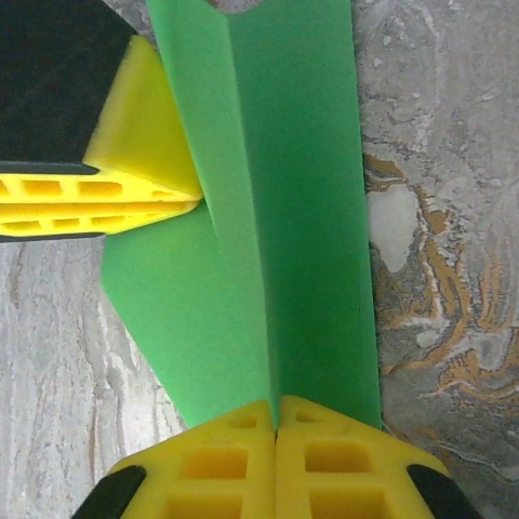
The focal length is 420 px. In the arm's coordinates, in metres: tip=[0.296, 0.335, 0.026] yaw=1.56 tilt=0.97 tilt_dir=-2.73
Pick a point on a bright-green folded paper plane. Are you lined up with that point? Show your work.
Bright-green folded paper plane: at (282, 216)
Spot straight below the gripper: (293, 420)
Gap right in the image ≈ 0.001 m
Gap up in the image ≈ 0.052 m
Image right, in the arm's axes = (cos(yaw), sin(yaw)) = (cos(1.56), sin(1.56)) = (0.011, 1.000)
Image up, in the arm's axes = (-sin(yaw), cos(yaw)) = (-1.000, 0.011)
Move = gap right × image right + gap up × image up = 0.001 × (0.011, 1.000) + 0.052 × (-1.000, 0.011) = (-0.052, 0.002) m
New position = tip + move = (0.296, 0.335) + (-0.052, 0.002) = (0.244, 0.337) m
Distance to move = √((-0.052)² + 0.002²) = 0.052 m
Lined up (within 0.02 m)? 0.052 ≥ 0.02, so no
